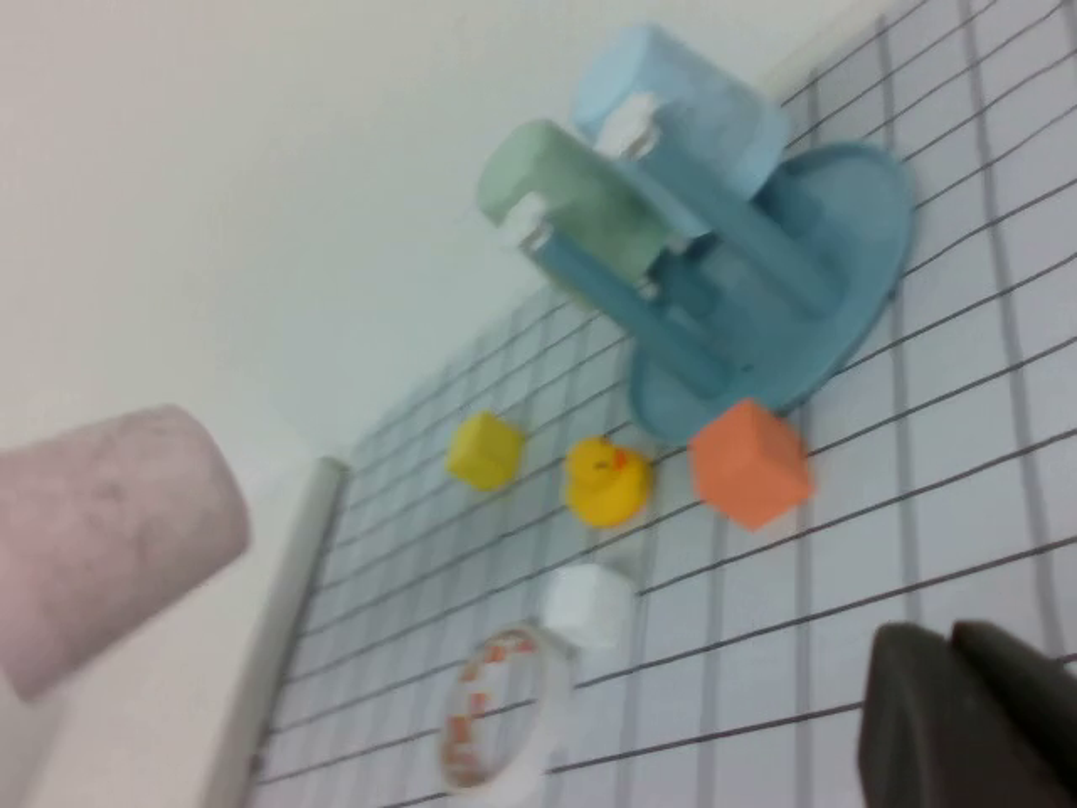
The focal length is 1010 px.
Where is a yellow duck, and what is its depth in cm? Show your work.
Position in the image: (608, 487)
Edge pixels: (608, 441), (608, 526)
Apparent span = 526 - 441 = 85 px
Physical span ~ 4.0 cm
Distance from the camera = focal length * physical span / apparent span = 1010 * 4.0 / 85 = 47.5 cm
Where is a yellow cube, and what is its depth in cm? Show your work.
Position in the image: (488, 445)
Edge pixels: (469, 484), (501, 421)
Apparent span = sqrt((501 - 469)**2 + (484 - 421)**2) = 71 px
Physical span ~ 4.2 cm
Distance from the camera = focal length * physical span / apparent span = 1010 * 4.2 / 71 = 59.7 cm
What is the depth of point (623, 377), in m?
0.549
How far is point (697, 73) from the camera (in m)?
0.416
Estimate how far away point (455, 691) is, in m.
0.512
